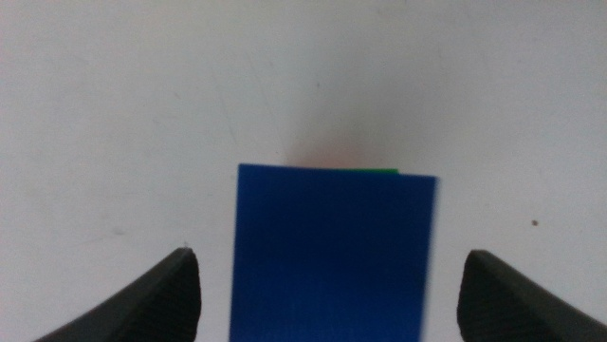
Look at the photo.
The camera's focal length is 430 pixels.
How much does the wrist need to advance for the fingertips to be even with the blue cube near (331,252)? Approximately 1.4 inches
